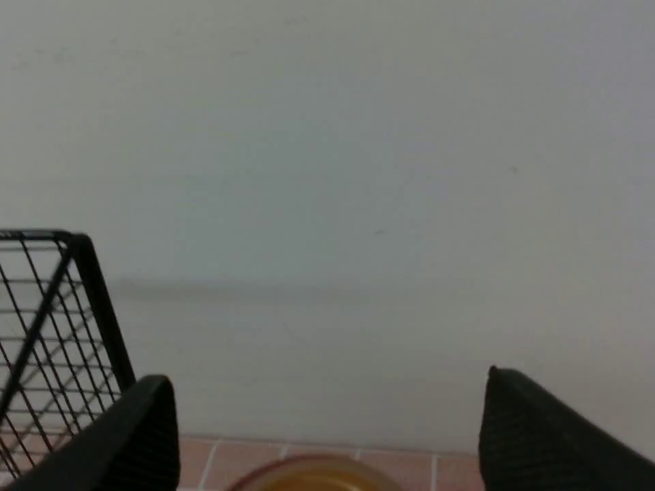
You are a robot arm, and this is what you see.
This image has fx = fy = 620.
Operator: Can you tell how much farther the camera is from point (316, 429) than from point (159, 269)? (Unit: cm) Digits only.
Robot: 6.6
Operator: What's the depth of point (384, 129) in this frame? (Unit: cm) Digits only.
Robot: 29.5
Operator: Give me the depth of point (135, 213). (Unit: cm) Digits only.
Robot: 35.1
Operator: In this picture, how far from the camera is point (130, 191)? (Unit: cm) Digits only.
Robot: 34.2
Operator: Depth of point (466, 230) from the viewer? (Unit: cm) Digits only.
Robot: 31.9
Operator: Is the gap between the camera and point (262, 192) smaller than 20cm?
Robot: No.
Operator: How far does point (466, 230) sit from point (135, 213)? (Unit: cm) Digits only.
Robot: 18.4
